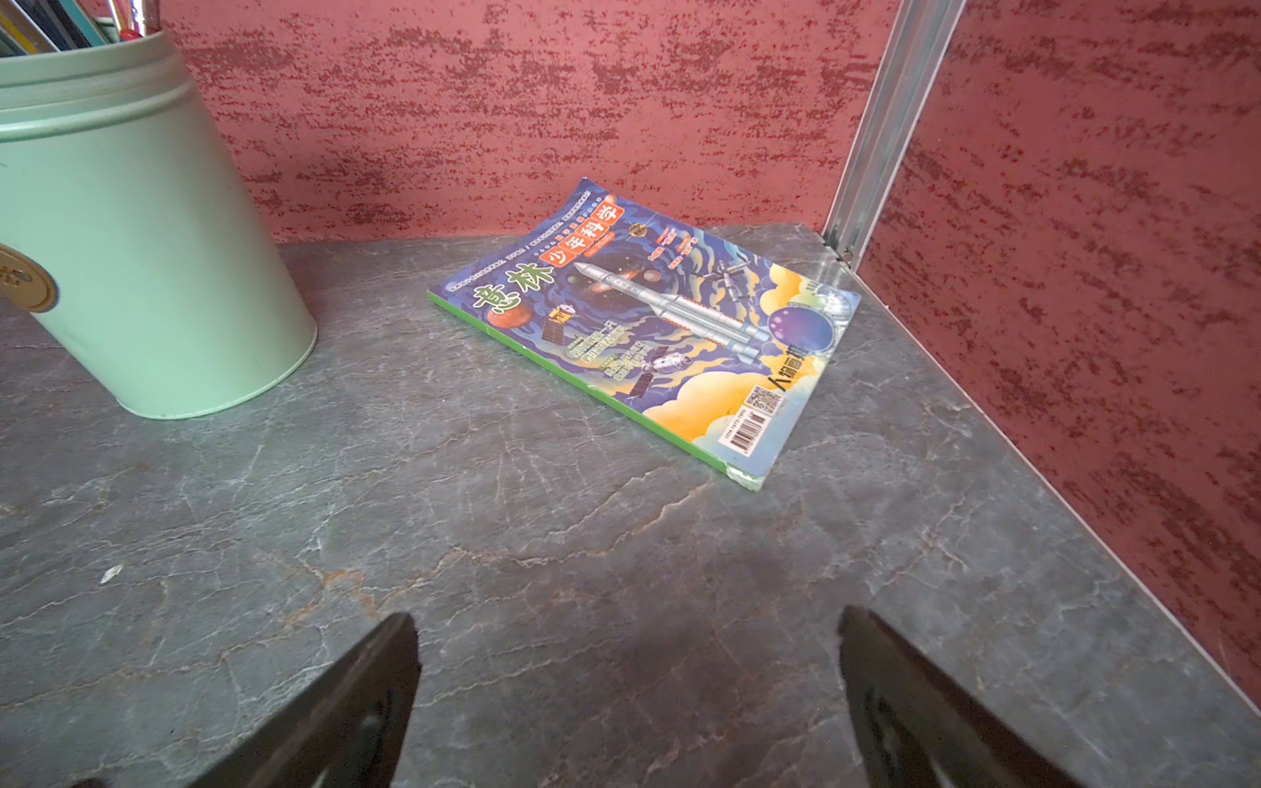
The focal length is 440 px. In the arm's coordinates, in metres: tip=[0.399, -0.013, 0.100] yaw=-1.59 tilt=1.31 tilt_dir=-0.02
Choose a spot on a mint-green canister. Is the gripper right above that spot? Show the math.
Mint-green canister: at (133, 228)
Going straight down, the gripper lands at: (621, 746)
Gap right in the image: about -0.216 m
Gap up in the image: about 0.145 m
Image right, in the arm's axes = (cos(yaw), sin(yaw)) = (cos(-1.59), sin(-1.59)) = (-0.019, -1.000)
Image up, in the arm's axes = (-sin(yaw), cos(yaw)) = (1.000, -0.019)
Move = gap right * image right + gap up * image up = -0.216 * (-0.019, -1.000) + 0.145 * (1.000, -0.019) = (0.149, 0.213) m
Goal = tip + move = (0.399, -0.013) + (0.149, 0.213) = (0.548, 0.200) m
Length of the move = sqrt(0.149^2 + 0.213^2) = 0.260 m
Lined up (within 0.02 m)? 0.260 >= 0.02, so no
